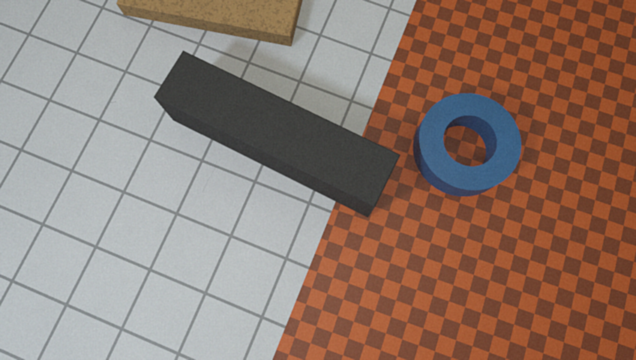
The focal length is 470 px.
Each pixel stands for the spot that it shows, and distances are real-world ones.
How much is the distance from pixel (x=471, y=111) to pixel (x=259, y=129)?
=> 13 cm
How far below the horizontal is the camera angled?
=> 77 deg
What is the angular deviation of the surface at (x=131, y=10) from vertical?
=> 0 deg
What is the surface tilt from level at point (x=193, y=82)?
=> 0 deg
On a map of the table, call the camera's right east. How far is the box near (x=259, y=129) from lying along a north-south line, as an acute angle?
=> 63 deg
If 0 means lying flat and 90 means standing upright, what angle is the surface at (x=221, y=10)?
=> 0 deg
